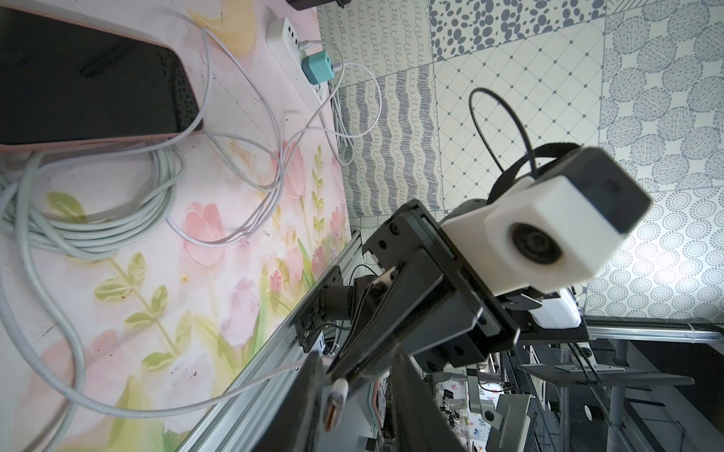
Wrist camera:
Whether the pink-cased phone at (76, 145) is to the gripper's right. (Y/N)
N

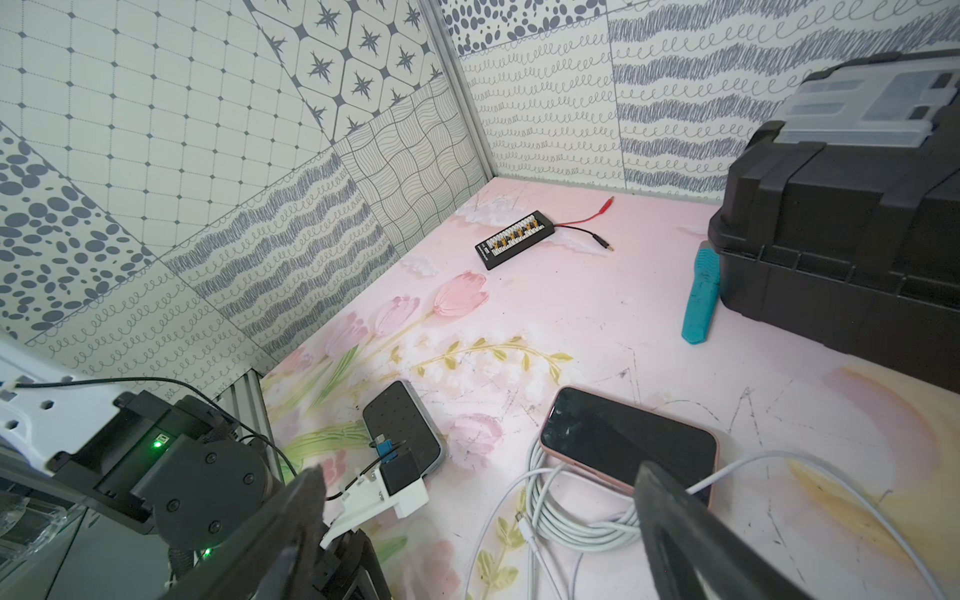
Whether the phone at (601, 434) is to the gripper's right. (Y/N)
Y

